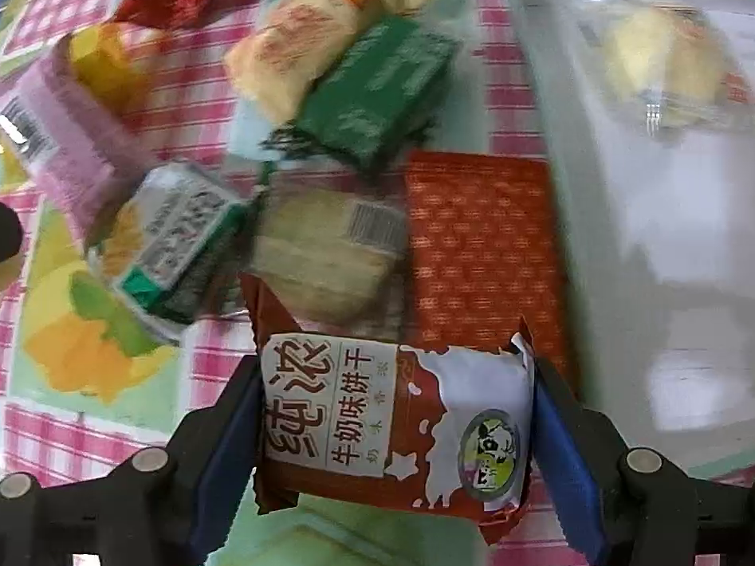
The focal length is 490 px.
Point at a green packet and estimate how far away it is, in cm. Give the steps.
Pixel: (383, 91)
Edge pixels: (333, 68), (410, 137)
Size in pixels = √((410 - 333)² + (137 - 68)²) = 103 px
Physical size ≈ 4.5 cm
Distance = focal length × physical size / size in pixels = 490 × 4.5 / 103 = 21.4 cm
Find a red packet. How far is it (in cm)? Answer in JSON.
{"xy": [481, 214], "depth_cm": 18.5}
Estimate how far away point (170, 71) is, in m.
0.254
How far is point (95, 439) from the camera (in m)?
0.184
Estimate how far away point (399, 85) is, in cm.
19.7
